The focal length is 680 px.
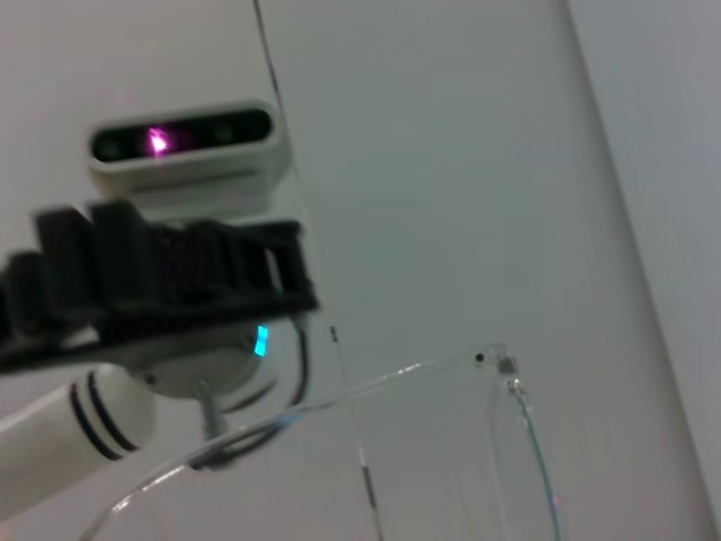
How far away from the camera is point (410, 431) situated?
72.4 centimetres

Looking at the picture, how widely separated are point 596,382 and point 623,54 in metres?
0.363

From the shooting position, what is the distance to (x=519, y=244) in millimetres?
780

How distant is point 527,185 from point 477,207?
65 mm

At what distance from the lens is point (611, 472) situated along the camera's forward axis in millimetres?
780

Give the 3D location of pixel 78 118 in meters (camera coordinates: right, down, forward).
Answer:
(-0.305, -0.161, 0.724)

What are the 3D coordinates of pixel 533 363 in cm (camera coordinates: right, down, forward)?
(18.7, 10.3, 77.5)

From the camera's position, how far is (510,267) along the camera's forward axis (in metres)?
0.777

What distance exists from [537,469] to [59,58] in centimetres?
67.0

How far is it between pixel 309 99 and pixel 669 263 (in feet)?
1.424

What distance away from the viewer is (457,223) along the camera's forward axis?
772 mm

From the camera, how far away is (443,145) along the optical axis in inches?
30.46

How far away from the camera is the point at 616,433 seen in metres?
0.783

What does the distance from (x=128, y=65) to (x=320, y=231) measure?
10.51 inches

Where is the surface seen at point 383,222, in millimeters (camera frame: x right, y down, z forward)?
(17, -56, 761)

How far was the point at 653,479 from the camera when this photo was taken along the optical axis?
78.5 centimetres

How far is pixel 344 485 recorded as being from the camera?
71.1 cm

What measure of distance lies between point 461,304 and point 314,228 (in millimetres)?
186
